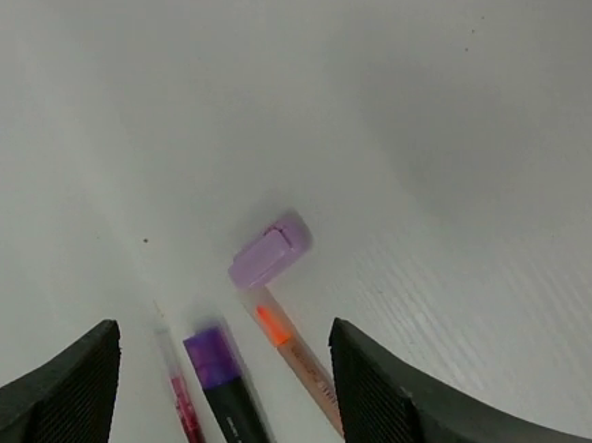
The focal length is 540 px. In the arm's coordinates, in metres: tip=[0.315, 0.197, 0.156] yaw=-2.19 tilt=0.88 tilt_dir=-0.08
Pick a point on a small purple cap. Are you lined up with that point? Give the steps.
Small purple cap: at (285, 239)
Going straight down, the gripper lands at: (376, 264)
Offset right in the image ~ -0.044 m
Offset up in the image ~ 0.013 m
Image right, in the arm's axes = (cos(yaw), sin(yaw)) = (cos(-2.19), sin(-2.19)) = (-0.580, -0.814)
Image up, in the arm's axes = (-sin(yaw), cos(yaw)) = (0.814, -0.580)
Move = offset right * image right + offset up * image up = -0.044 * (-0.580, -0.814) + 0.013 * (0.814, -0.580) = (0.036, 0.028) m
Goal = tip + move = (0.315, 0.197) + (0.036, 0.028) = (0.351, 0.225) m
Distance to move = sqrt(0.036**2 + 0.028**2) = 0.046 m
Lined up (within 0.02 m)? 0.046 >= 0.02, so no
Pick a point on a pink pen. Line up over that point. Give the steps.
Pink pen: at (183, 401)
Going straight down, the gripper lands at: (376, 264)
Offset right in the image ~ -0.120 m
Offset up in the image ~ -0.098 m
Image right, in the arm's axes = (cos(yaw), sin(yaw)) = (cos(-2.19), sin(-2.19)) = (-0.580, -0.814)
Image up, in the arm's axes = (-sin(yaw), cos(yaw)) = (0.814, -0.580)
Move = offset right * image right + offset up * image up = -0.120 * (-0.580, -0.814) + (-0.098) * (0.814, -0.580) = (-0.010, 0.155) m
Goal = tip + move = (0.315, 0.197) + (-0.010, 0.155) = (0.305, 0.352) m
Distance to move = sqrt((-0.010)**2 + 0.155**2) = 0.155 m
Lined up before the move (within 0.02 m)? 0.155 >= 0.02, so no
